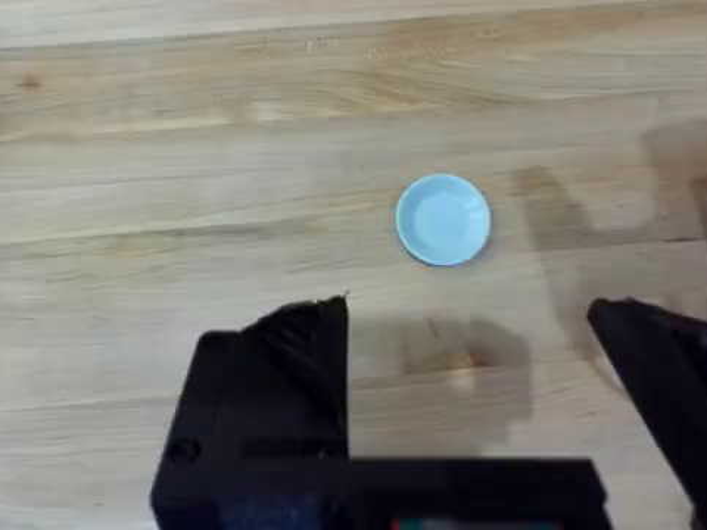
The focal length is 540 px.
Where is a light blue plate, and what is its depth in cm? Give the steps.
Position in the image: (442, 215)
Edge pixels: (396, 220), (489, 220)
Apparent size = 489 - 396 = 93 px
Real size: about 7.8 cm
Depth = focal length * real size / apparent size = 540 * 7.8 / 93 = 45.3 cm
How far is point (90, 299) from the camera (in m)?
0.45
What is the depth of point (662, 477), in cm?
42.1
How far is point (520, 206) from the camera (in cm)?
46.5
